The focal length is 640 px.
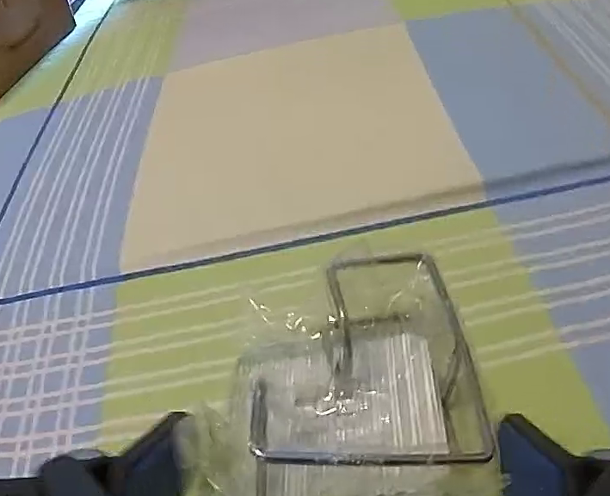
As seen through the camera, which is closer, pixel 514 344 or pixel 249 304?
pixel 514 344

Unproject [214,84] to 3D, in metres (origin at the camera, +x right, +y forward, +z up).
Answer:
(-0.051, 0.345, 0.090)

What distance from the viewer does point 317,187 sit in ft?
0.853

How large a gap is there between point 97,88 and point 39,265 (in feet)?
0.526

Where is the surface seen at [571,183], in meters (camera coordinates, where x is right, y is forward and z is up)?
(0.103, 0.235, 0.026)

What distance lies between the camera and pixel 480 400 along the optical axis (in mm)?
156

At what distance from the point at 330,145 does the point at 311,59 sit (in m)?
0.089

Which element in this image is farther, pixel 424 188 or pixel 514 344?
pixel 424 188

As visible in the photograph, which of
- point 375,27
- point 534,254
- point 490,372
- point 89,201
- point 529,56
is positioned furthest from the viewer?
point 375,27

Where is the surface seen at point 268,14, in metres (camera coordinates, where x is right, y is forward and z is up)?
(-0.026, 0.412, 0.157)

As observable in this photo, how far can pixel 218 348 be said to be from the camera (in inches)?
8.16

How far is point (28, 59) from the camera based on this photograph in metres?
0.423

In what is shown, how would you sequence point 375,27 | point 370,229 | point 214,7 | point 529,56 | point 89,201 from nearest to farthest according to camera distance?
point 370,229
point 89,201
point 529,56
point 375,27
point 214,7

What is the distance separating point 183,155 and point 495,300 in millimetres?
165

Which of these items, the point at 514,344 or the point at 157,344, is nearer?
the point at 514,344

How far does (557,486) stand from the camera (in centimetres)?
10.4

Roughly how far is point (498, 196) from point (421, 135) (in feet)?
0.177

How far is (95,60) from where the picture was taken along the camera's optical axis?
41.2 cm

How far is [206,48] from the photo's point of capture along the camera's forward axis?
38.5cm

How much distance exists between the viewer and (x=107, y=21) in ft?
1.528

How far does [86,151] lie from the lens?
0.319 m

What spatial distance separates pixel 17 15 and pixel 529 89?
344 millimetres

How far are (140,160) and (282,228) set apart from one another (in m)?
0.097
